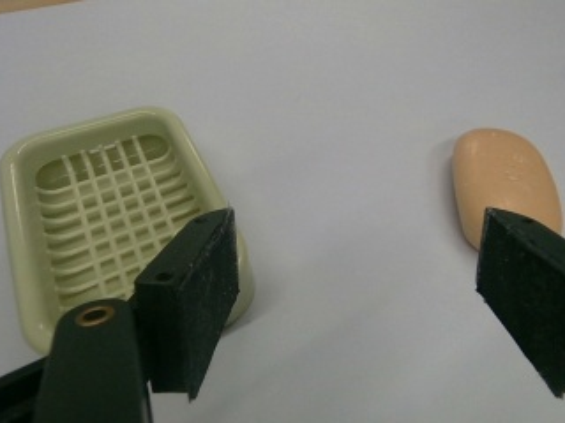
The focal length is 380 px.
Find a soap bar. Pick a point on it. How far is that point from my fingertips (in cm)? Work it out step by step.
Where the fingertips would meet: pixel (350, 237), depth ≈ 11.4 cm
Soap bar: pixel (504, 180), depth ≈ 20.8 cm
Ahead = object depth - fingertip depth = 20.8 - 11.4 = 9.4 cm
Right of the fingertips ≈ 9.2 cm
Down from the fingertips ≈ -2.4 cm
Distance = √(ahead² + right² + down²) = √(9.4² + 9.2² + (-2.4)²) = 13.4 cm
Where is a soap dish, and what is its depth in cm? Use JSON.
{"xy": [108, 184], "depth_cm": 19.8}
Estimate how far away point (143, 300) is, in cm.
6.7
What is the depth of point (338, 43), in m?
0.32
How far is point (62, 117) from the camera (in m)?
0.24
